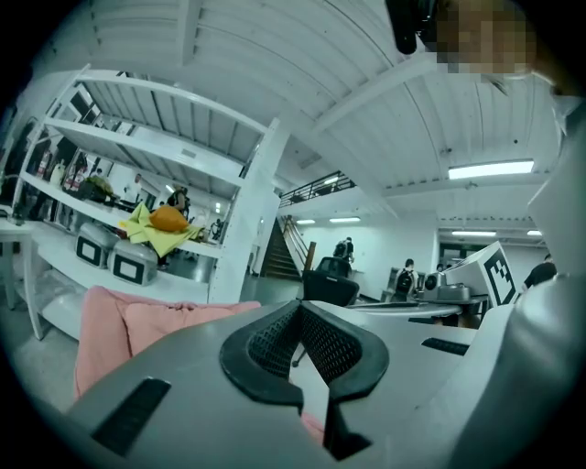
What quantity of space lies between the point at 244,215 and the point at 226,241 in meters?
0.515

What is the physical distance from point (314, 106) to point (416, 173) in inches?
76.94

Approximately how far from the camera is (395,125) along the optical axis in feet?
4.057

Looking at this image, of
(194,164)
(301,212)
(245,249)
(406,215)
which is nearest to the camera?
(194,164)

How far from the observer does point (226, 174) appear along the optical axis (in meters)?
0.696

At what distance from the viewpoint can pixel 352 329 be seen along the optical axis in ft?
0.207

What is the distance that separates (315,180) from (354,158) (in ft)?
9.179

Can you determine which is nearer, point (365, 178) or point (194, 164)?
point (194, 164)

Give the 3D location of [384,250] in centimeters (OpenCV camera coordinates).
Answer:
(233.4, 45.2, 336.9)

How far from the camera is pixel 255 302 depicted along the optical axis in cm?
56.1

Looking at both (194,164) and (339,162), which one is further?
(339,162)

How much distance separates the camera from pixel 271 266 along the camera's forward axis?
11.995ft

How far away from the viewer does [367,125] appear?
139.3cm

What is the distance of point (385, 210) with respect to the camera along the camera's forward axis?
3.498m

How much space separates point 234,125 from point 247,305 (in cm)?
111.8

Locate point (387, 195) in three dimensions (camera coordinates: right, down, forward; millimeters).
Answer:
(1862, -790, 2512)

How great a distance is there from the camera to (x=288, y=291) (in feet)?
9.400
